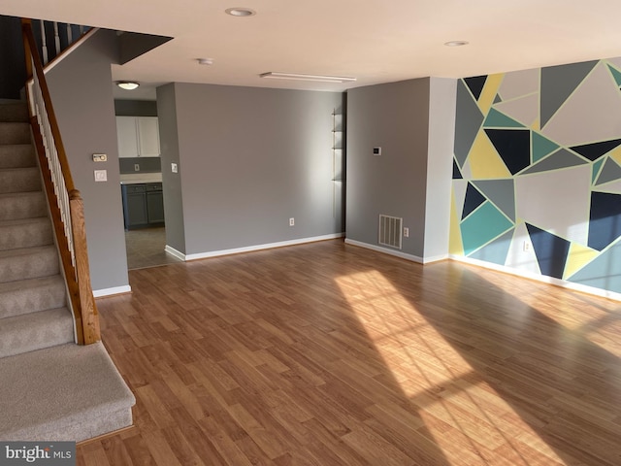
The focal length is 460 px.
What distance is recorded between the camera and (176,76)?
5246 mm

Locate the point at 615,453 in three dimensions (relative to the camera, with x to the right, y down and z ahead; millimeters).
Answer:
(1573, 1138, 2385)

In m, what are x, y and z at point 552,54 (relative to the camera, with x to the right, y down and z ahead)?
(2.15, -1.58, 4.10)

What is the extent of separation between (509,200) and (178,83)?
423 cm

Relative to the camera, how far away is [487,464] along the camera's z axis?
7.59ft

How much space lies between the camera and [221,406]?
282cm

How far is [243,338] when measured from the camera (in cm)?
379

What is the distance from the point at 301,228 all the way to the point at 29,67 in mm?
4079

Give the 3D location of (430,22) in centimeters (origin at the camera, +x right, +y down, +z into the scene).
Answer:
(77, -134, 296)

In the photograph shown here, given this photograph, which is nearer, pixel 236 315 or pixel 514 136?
pixel 236 315

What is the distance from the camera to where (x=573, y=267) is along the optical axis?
191 inches

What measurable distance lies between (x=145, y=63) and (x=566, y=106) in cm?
422

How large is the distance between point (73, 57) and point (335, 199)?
165 inches

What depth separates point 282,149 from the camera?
674 cm

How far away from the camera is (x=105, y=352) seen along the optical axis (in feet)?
9.76

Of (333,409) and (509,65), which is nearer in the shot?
(333,409)

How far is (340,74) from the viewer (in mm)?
5281

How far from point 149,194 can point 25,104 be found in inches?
161

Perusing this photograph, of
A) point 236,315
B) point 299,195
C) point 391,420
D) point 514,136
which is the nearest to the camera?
point 391,420

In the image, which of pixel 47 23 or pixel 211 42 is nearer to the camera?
pixel 211 42

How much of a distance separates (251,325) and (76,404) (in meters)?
1.76

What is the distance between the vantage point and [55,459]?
7.50 feet

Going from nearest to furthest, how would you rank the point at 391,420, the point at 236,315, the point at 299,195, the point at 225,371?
the point at 391,420 → the point at 225,371 → the point at 236,315 → the point at 299,195
